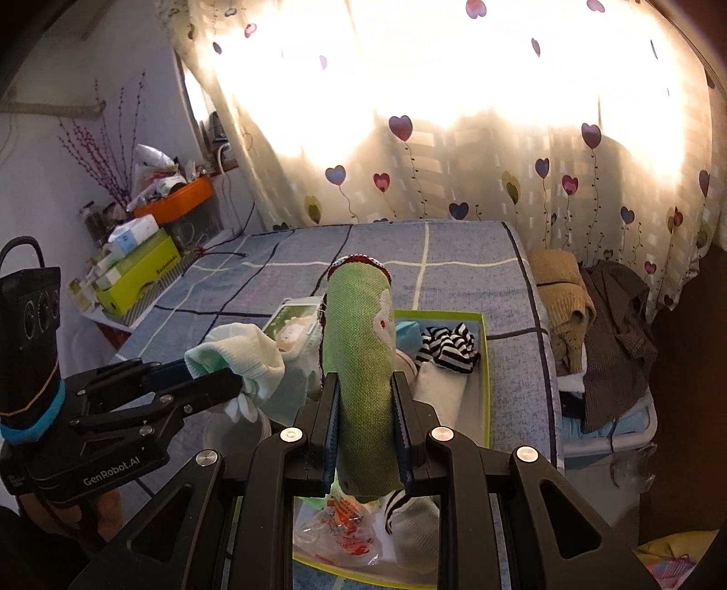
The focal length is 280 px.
Along the viewing direction, how far away is the lime-green rectangular box at (484, 363)? Use inches. Just the number.
Answer: 10.1
As seen in the photo, which lies farther from the camera: the upright green woven cloth at (359, 345) or the spot at (397, 261)?
Answer: spot at (397, 261)
Determine whether the spot at (353, 92) or the spot at (405, 403) is closer to the camera.
Answer: spot at (405, 403)
